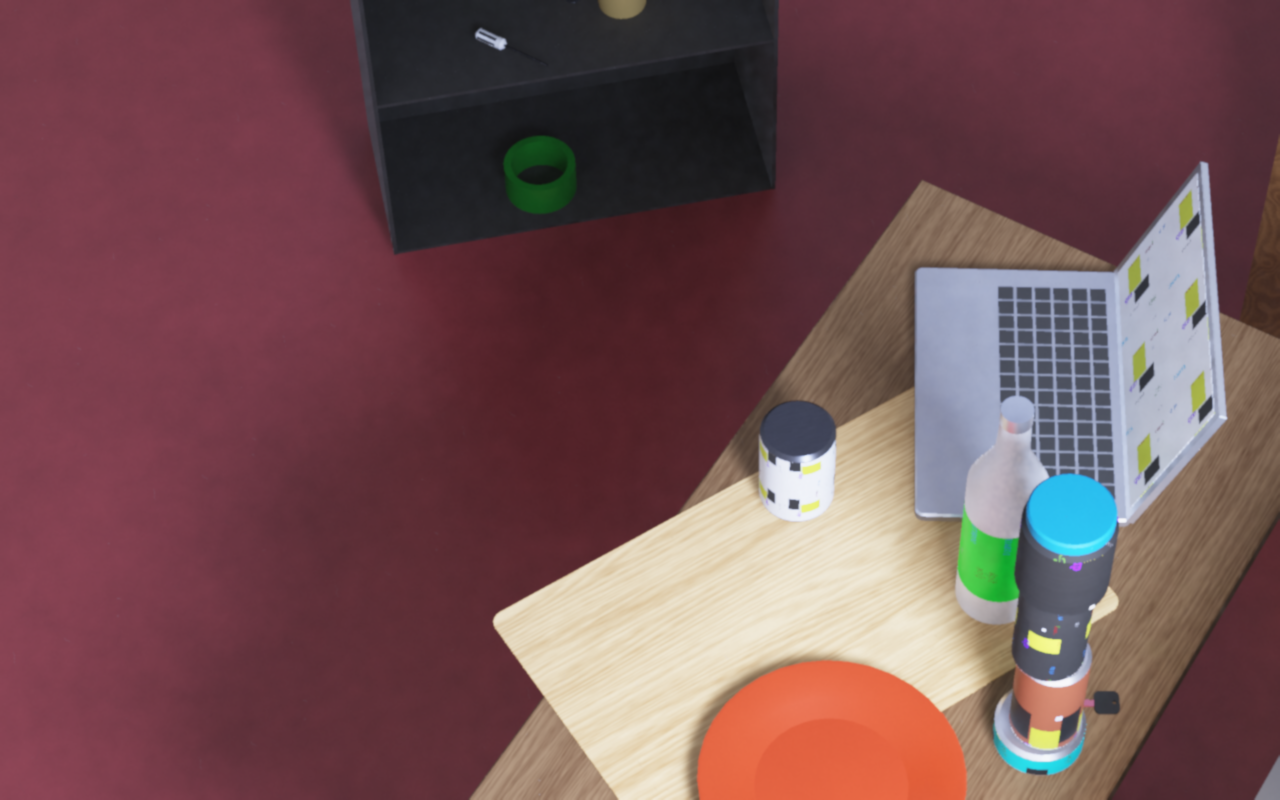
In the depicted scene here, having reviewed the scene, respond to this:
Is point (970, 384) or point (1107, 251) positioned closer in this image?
point (970, 384)

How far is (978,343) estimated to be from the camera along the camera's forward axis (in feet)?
10.386

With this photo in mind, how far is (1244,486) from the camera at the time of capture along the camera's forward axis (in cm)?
307.1

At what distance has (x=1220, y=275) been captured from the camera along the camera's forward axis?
4.055 metres

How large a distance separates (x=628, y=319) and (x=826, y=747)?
1.229 m

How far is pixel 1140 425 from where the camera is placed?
305.5 cm

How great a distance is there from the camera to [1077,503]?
2.597 m

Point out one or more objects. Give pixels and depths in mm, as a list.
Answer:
- jar (1066,545): 2573 mm
- key (1104,702): 2926 mm

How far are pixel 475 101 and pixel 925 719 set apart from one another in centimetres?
160.0

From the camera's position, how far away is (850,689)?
292.6cm

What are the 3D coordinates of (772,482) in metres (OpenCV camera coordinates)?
(0.129, 0.080, 3.014)

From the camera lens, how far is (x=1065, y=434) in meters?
3.095

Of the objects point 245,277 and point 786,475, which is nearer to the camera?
point 786,475

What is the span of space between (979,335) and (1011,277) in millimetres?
84

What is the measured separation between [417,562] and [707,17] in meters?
0.788

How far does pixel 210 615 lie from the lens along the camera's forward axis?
3.783 meters

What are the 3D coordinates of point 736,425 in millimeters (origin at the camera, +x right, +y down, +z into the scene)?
(123, 32, 3932)

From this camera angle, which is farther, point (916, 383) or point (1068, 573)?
point (916, 383)
